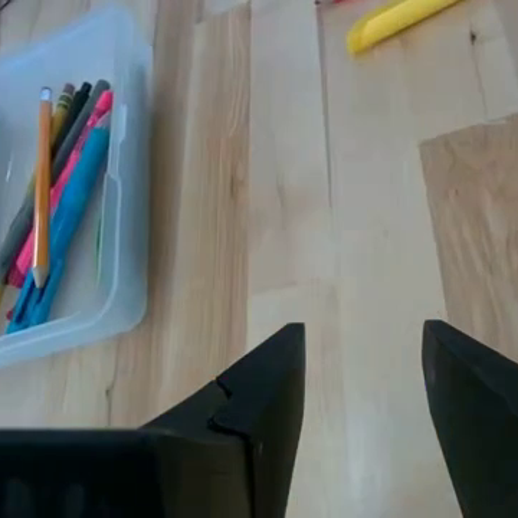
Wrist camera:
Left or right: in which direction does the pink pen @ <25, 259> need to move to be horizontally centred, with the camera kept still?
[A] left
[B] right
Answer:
[B]
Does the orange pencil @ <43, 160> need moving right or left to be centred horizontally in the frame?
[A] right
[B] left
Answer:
[A]
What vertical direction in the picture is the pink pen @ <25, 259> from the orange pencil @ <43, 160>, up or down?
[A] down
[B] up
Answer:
[A]
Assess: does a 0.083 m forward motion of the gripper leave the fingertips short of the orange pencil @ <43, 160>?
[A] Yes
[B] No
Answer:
[A]
